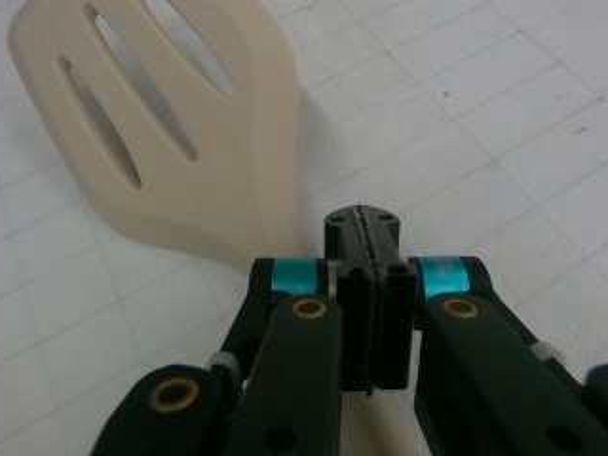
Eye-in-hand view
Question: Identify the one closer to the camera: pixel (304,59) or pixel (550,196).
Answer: Pixel (550,196) sits closer.

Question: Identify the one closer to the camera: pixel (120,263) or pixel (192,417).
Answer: Pixel (192,417) sits closer.

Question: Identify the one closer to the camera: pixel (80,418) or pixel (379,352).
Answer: Pixel (379,352) sits closer.

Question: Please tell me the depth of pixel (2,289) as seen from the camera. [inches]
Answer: About 4.9in.

